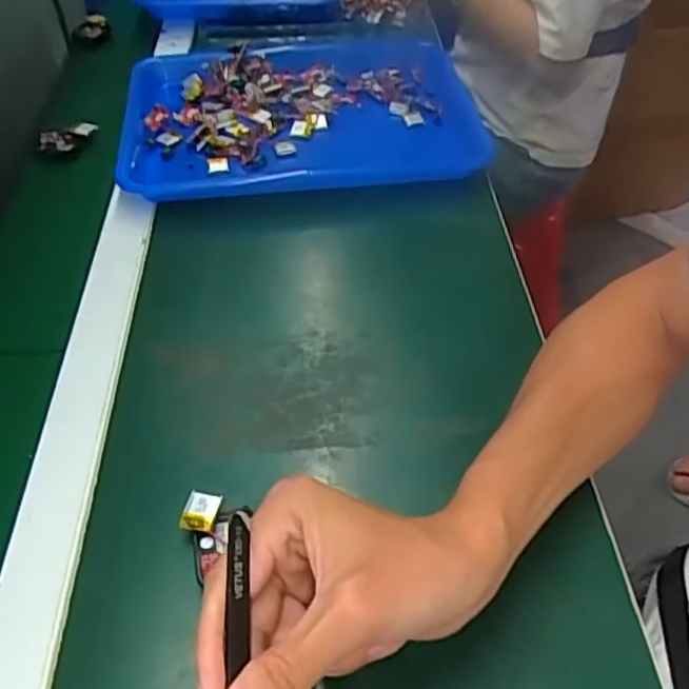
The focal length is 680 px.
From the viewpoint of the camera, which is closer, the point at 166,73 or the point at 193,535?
the point at 193,535

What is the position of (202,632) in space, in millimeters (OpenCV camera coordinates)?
(-54, 109, 257)

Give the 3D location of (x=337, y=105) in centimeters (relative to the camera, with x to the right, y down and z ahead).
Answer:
(-0.7, -24.5, 69.9)

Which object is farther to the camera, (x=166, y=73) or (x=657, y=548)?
(x=657, y=548)

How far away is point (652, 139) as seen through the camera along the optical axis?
1.504 meters

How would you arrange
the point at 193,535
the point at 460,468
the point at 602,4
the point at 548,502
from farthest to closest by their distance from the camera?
the point at 602,4 > the point at 460,468 > the point at 193,535 > the point at 548,502

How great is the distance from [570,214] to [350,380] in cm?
124.8

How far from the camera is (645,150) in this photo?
1524 millimetres

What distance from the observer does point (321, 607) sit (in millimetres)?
258

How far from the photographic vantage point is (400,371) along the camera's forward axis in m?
0.476

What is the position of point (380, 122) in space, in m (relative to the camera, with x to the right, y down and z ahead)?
(0.036, -0.220, 0.675)

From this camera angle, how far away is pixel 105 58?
2.782ft

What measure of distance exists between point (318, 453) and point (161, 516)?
3.94 inches

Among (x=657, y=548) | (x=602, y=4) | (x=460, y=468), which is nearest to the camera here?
(x=460, y=468)

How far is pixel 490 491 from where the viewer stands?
12.52 inches

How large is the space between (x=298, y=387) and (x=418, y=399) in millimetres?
82

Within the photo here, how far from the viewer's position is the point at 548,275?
3.946ft

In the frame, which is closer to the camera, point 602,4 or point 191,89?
point 191,89

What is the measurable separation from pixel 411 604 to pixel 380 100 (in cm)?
56.3

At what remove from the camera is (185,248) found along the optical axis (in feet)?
1.885

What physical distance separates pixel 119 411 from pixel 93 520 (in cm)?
7.8

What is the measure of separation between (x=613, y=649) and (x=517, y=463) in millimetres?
111

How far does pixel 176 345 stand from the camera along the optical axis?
1.611ft
